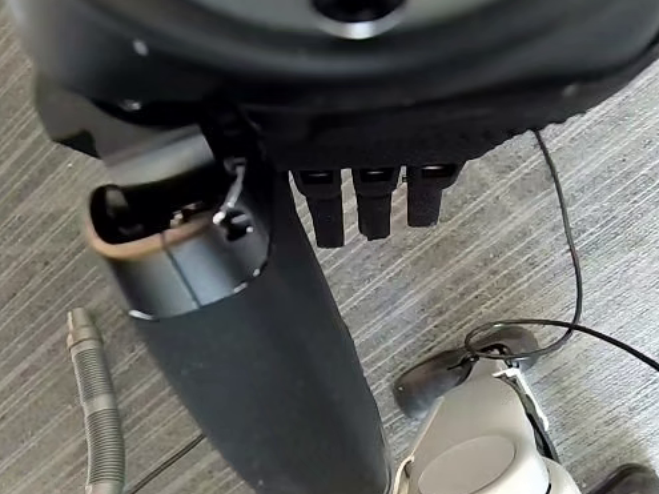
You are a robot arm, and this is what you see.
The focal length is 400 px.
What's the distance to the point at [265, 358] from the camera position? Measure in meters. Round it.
I'd estimate 0.07 meters.
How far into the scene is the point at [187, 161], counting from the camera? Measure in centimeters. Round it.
Roughly 7 centimeters from the viewpoint.
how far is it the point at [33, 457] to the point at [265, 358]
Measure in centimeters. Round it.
About 81 centimeters.
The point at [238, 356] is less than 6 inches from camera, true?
yep
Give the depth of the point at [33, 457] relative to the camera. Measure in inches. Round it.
About 25 inches.
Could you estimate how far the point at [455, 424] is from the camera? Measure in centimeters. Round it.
It's 30 centimeters away.
